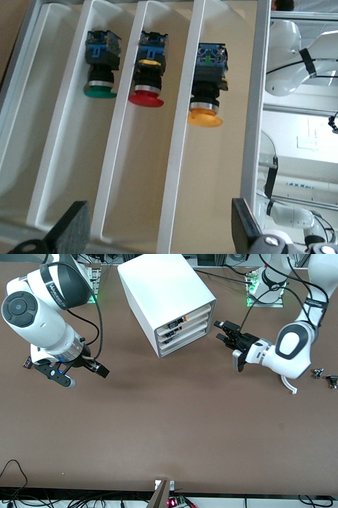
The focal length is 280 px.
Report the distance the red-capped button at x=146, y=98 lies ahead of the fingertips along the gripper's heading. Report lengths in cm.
12.9
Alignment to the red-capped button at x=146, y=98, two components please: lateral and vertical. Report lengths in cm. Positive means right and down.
-2.4, -5.6
